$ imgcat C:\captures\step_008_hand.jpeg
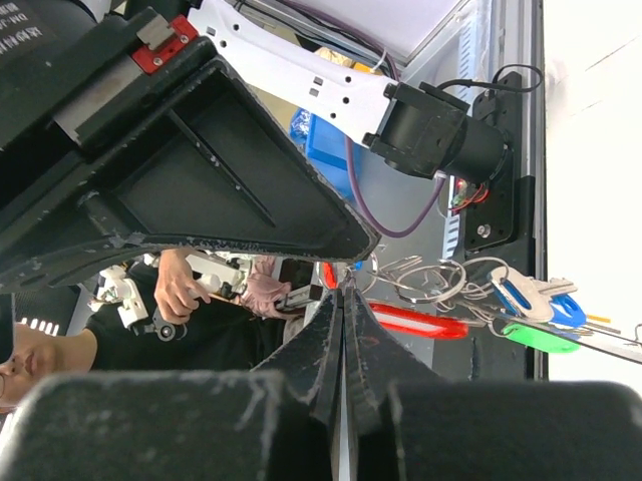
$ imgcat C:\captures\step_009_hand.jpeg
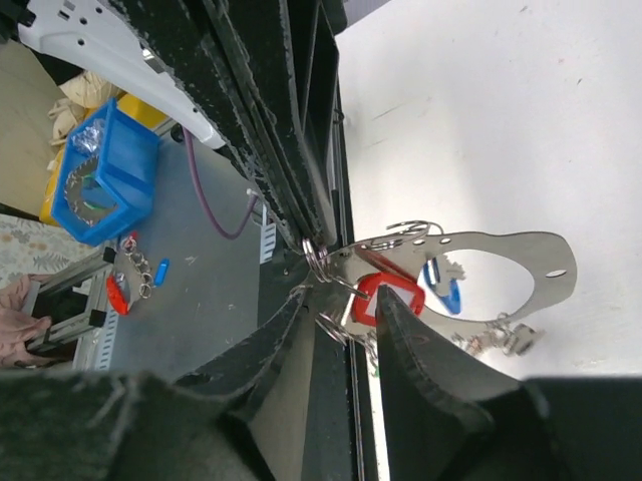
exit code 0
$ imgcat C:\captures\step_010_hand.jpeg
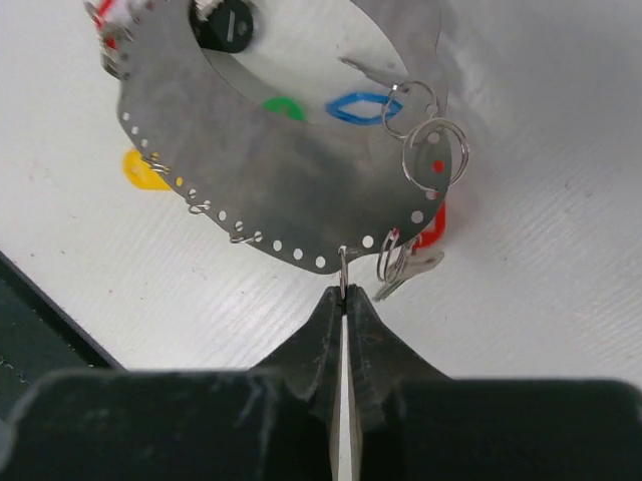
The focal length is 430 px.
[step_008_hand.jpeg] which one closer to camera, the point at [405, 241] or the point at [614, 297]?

point at [614, 297]

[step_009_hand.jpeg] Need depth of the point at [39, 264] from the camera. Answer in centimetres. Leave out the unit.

226.9

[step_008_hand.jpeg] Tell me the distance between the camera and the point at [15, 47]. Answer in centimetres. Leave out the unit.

14.2

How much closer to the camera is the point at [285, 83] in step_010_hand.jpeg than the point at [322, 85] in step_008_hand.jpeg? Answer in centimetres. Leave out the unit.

20.4

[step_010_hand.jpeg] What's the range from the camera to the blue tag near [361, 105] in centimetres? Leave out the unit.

19.2

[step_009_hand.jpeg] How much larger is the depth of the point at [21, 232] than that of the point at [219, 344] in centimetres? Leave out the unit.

168.3

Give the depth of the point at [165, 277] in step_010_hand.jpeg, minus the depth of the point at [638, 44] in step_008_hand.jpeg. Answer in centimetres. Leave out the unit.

-6.7

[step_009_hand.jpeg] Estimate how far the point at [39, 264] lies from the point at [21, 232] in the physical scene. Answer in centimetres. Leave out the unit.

18.3

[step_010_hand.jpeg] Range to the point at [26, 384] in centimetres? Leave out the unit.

34.9

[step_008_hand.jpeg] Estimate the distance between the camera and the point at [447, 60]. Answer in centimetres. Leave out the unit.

62.7

